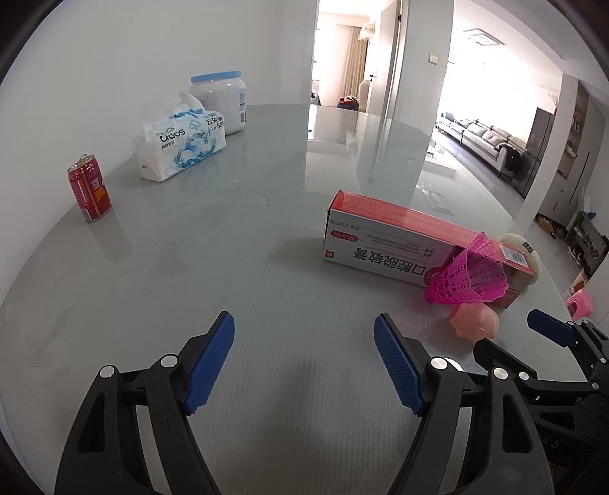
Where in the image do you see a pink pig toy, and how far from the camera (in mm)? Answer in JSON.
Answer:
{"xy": [476, 322], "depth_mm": 131}

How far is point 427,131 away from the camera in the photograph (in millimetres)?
1762

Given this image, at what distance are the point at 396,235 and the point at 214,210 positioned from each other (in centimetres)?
19.4

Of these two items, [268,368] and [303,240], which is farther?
[303,240]

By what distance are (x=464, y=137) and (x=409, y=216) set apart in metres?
5.67

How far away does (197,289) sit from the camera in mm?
172

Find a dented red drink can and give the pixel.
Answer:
(90,189)

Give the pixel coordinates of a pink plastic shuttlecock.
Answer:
(468,278)

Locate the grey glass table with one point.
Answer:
(228, 259)

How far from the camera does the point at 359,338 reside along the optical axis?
15.3cm

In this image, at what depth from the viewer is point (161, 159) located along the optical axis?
273 mm

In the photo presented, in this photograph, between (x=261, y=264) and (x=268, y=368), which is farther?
(x=261, y=264)

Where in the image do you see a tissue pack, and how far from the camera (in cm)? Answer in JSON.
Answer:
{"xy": [183, 141], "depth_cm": 29.3}

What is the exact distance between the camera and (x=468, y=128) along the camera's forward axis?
154.82 inches

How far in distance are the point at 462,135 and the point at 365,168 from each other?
556.8 cm

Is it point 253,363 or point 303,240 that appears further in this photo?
point 303,240

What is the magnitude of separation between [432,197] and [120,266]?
0.42m

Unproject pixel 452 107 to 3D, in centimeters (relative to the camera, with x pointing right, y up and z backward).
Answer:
(392.2, 391.9, -433.7)

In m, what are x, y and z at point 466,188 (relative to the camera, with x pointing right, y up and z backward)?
(0.330, 0.136, -0.380)

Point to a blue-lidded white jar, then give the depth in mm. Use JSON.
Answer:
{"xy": [221, 99], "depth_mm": 392}

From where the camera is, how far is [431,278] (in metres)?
0.18

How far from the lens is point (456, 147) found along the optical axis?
3770mm

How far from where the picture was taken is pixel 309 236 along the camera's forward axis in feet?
0.74
